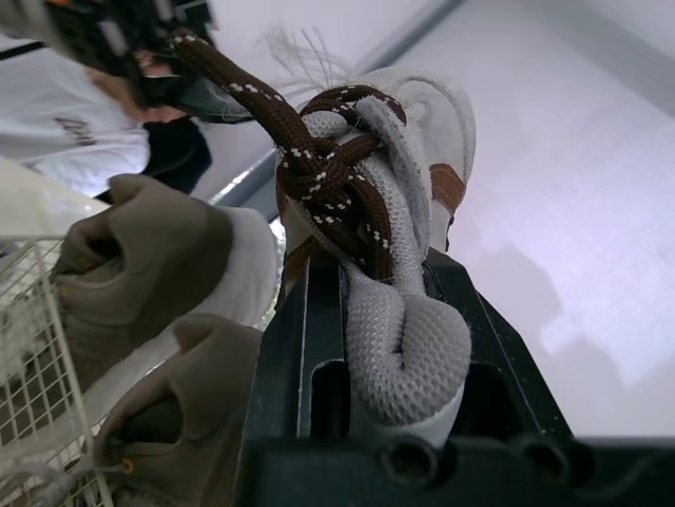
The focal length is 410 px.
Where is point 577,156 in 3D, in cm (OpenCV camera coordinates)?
(47.8, -18.3, 77.7)

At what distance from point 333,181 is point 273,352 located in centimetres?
3.0

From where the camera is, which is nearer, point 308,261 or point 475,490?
point 475,490

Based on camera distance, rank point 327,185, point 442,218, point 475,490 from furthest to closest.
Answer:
point 442,218 → point 327,185 → point 475,490

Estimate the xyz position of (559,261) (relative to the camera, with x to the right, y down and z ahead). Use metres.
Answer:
(0.424, 0.020, 0.748)

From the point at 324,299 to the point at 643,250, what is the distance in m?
0.828

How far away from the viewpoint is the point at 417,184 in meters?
0.075

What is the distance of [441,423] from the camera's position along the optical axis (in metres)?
0.057

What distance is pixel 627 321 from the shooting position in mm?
672

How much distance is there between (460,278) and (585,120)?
89.7 centimetres

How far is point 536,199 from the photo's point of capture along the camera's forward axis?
0.788 metres

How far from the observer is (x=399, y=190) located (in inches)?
2.98

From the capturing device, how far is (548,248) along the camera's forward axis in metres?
0.761

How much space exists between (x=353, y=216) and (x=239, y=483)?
45mm

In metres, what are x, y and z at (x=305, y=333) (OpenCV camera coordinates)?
(-0.004, 0.013, 0.063)

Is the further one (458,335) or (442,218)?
(442,218)

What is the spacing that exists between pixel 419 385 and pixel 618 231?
0.830 m

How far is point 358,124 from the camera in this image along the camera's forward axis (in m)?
0.080

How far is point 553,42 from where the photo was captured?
32.57 inches

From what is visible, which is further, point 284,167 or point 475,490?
point 284,167

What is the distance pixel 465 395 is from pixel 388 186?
1.50 inches

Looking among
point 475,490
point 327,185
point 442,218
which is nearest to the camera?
point 475,490

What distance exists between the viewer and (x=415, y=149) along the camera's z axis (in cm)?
7.5
